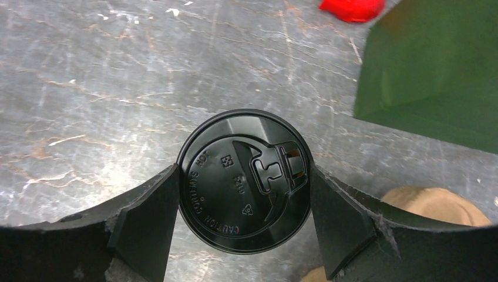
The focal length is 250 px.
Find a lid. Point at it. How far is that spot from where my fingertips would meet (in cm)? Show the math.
Where the fingertips would meet: pixel (245, 170), depth ≈ 15.0 cm
Lid: pixel (244, 158), depth ≈ 14.9 cm
Ahead = object depth - fingertip depth = 14.9 - 15.0 = -0.1 cm
Right of the fingertips ≈ 0.0 cm
Down from the fingertips ≈ -0.7 cm
Straight-line distance = √(ahead² + right² + down²) = √((-0.1)² + 0.0² + (-0.7)²) = 0.7 cm
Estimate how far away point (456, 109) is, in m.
0.198
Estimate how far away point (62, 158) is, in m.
0.248
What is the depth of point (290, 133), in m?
0.149
